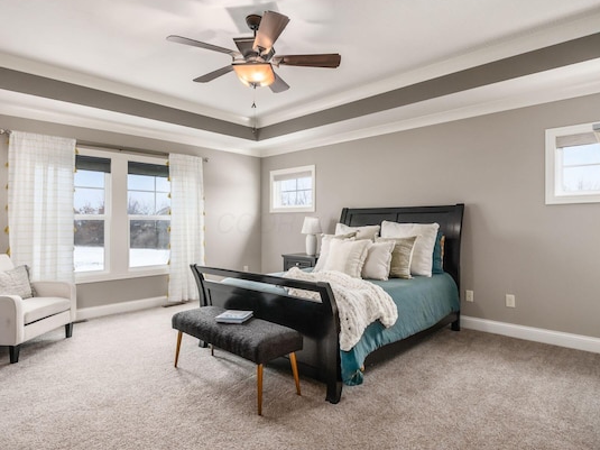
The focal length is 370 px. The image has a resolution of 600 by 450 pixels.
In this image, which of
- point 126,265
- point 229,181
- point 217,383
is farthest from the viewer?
point 229,181

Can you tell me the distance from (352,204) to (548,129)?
2.35 meters

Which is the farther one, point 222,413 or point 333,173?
point 333,173

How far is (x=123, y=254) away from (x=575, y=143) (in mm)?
5121

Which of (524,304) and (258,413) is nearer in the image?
(258,413)

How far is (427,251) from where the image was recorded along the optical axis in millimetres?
3867

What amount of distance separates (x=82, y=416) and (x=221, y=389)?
857mm

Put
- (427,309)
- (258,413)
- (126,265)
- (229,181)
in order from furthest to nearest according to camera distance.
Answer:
1. (229,181)
2. (126,265)
3. (427,309)
4. (258,413)

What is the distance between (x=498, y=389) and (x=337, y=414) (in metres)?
1.22

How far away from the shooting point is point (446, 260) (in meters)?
4.12

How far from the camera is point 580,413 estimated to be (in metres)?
2.31

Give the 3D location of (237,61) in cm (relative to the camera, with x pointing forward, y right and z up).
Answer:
(273, -47, 123)

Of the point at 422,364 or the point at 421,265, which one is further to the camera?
the point at 421,265

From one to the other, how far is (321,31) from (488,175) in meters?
2.30

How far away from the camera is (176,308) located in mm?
4951

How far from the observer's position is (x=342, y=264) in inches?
140

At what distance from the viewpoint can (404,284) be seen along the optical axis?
328cm

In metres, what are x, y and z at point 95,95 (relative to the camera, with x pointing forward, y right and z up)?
(3.91, -2.22, 1.40)

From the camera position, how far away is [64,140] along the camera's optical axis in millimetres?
4131

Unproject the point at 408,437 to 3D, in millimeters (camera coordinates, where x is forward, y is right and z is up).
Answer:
(2048, 594, -1162)

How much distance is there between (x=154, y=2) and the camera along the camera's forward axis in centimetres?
258

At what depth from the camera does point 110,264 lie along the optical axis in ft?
15.1

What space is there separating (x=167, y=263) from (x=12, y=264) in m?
1.82
